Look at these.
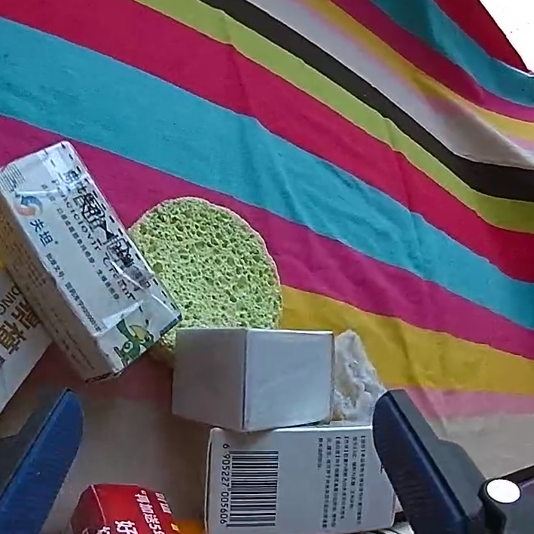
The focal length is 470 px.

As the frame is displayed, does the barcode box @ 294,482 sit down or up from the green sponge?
Down.
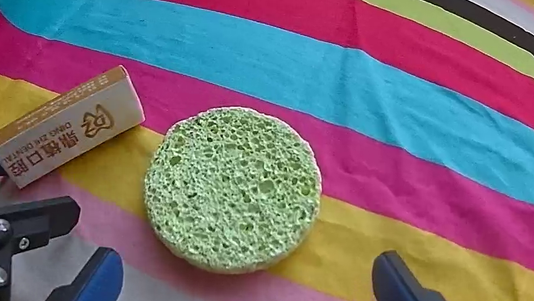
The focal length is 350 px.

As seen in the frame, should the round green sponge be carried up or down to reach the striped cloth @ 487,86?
Up.
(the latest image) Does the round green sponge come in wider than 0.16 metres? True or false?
False.
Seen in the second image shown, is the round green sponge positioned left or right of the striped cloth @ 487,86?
Left.
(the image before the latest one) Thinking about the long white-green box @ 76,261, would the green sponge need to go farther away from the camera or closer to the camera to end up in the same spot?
Closer.
